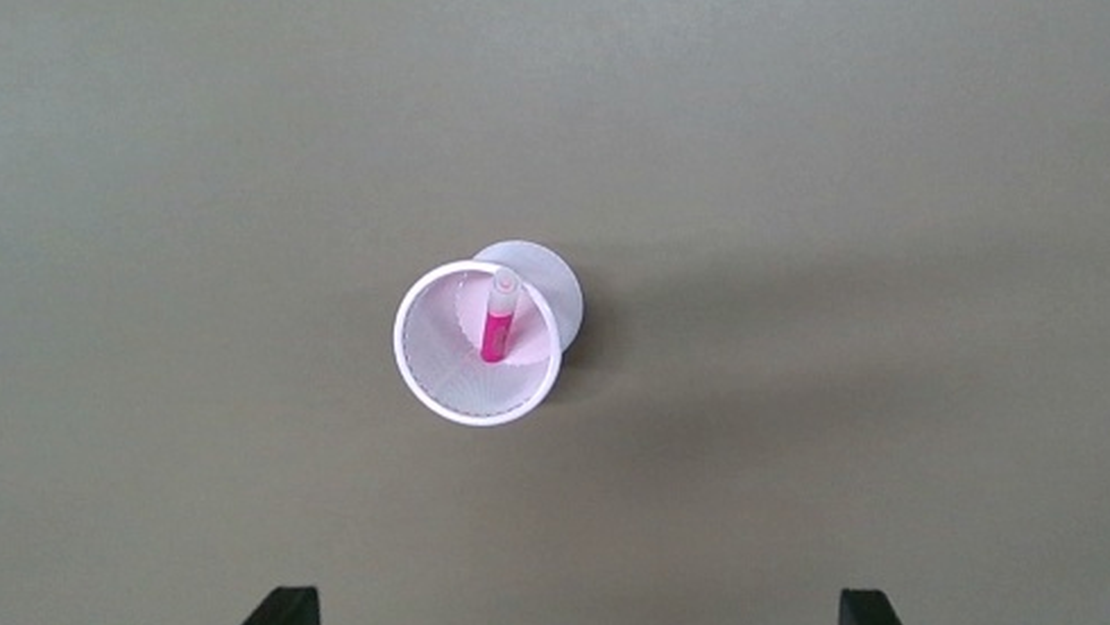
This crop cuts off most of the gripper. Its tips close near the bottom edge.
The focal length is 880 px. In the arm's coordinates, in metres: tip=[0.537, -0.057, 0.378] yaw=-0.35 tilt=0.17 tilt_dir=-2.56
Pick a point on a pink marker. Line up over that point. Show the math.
Pink marker: at (504, 286)
Going straight down, the gripper lands at: (687, 235)
Gap right in the image: about -0.086 m
Gap up in the image: about -0.006 m
Image right, in the arm's axes = (cos(yaw), sin(yaw)) = (cos(-0.35), sin(-0.35)) = (0.939, -0.343)
Image up, in the arm's axes = (-sin(yaw), cos(yaw)) = (0.343, 0.939)
Move = gap right * image right + gap up * image up = -0.086 * (0.939, -0.343) + (-0.006) * (0.343, 0.939) = (-0.083, 0.024) m
Target = tip + move = (0.537, -0.057) + (-0.083, 0.024) = (0.454, -0.033) m
Distance to move = sqrt((-0.083)^2 + 0.024^2) = 0.086 m
Lined up to begin with (within 0.02 m)? 0.086 >= 0.02, so no
